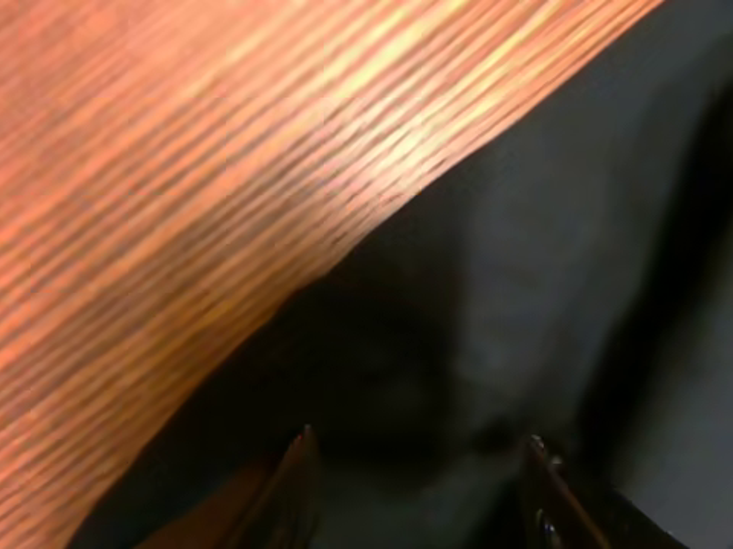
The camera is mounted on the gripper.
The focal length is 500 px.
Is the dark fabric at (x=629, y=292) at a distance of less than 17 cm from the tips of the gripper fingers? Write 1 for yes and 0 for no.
1
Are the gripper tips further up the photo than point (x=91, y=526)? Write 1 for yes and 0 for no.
1
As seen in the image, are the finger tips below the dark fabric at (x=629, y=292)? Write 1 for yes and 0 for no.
1
